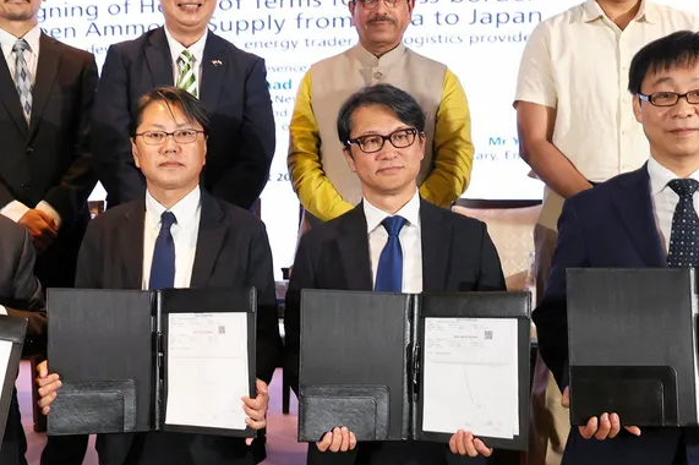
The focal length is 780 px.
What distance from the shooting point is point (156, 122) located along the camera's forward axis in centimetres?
208

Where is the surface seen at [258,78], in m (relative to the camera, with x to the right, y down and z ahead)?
(-0.32, -0.55, 2.77)

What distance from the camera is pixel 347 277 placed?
6.55ft

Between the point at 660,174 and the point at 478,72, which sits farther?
the point at 478,72

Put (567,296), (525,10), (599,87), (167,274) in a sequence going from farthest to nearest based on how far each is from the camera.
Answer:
1. (525,10)
2. (599,87)
3. (167,274)
4. (567,296)

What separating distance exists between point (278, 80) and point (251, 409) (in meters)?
4.28

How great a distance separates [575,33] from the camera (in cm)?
268

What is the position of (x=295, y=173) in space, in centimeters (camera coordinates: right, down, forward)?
(-19, -21, 274)

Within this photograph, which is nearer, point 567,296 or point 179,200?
point 567,296

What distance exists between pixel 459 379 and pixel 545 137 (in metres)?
1.21

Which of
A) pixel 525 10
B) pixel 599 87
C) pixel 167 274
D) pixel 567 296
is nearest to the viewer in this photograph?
pixel 567 296

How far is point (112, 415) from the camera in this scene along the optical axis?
189 centimetres

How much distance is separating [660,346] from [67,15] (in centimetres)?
548

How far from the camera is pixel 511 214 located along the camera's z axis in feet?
15.7

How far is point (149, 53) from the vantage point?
2692mm

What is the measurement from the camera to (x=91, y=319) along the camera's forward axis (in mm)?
1908

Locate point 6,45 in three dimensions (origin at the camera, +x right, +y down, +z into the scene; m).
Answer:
(-1.23, -0.67, 2.76)

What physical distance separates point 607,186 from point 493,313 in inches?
17.0

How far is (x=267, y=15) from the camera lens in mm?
5831

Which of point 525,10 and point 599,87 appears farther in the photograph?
point 525,10

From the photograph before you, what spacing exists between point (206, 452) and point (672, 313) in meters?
1.18

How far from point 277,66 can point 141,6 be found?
1161mm

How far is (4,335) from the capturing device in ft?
5.93
